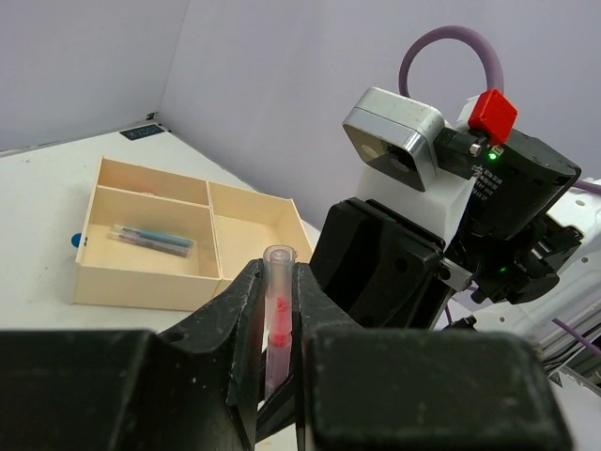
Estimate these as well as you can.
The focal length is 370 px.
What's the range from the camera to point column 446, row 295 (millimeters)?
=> 186 mm
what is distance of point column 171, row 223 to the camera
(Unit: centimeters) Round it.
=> 57 cm
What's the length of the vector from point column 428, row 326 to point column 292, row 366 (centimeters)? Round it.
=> 8 cm
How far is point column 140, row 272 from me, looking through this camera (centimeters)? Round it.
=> 43 cm
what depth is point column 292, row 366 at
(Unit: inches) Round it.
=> 7 in
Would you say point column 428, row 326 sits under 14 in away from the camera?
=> Yes
